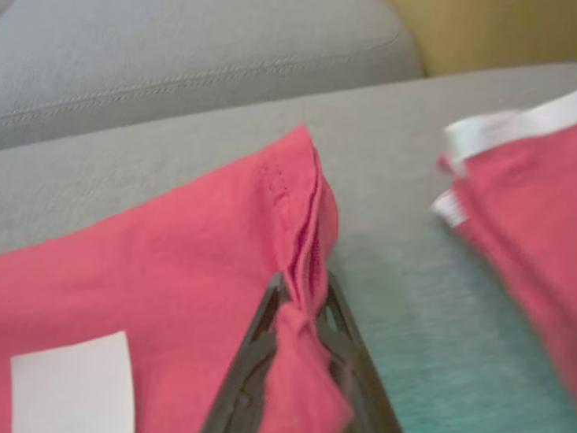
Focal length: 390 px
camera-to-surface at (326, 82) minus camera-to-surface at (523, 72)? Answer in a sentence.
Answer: The gap is 15 centimeters.
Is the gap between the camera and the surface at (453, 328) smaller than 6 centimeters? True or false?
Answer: False.
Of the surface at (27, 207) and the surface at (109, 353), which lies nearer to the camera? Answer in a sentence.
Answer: The nearer one is the surface at (109, 353).
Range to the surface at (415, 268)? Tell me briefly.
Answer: 14 centimeters, roughly.
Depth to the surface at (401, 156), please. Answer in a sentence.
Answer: That's 19 centimeters.
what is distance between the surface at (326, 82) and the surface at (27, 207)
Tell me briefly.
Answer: Close to 30 centimeters.
